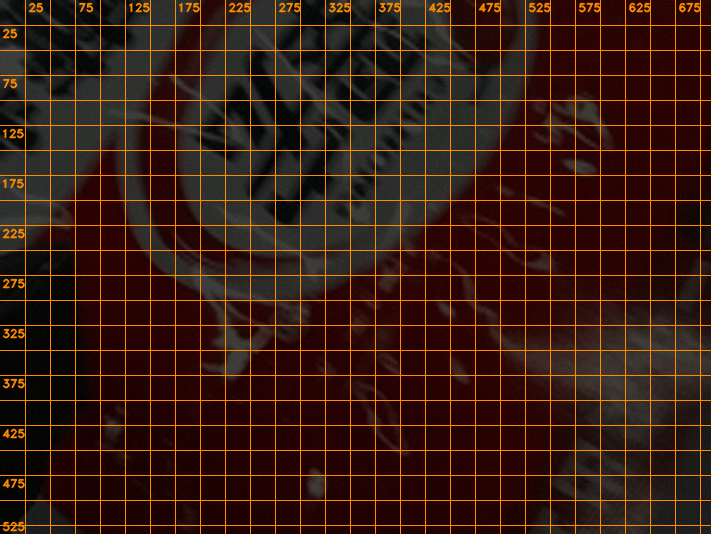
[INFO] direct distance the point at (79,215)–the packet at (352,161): 47 millimeters
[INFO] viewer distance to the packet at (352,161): 119 millimeters
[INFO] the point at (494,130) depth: 115 millimeters
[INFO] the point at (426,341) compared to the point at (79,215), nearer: The point at (426,341)
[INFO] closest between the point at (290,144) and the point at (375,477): The point at (375,477)
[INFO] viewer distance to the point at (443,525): 91 millimeters
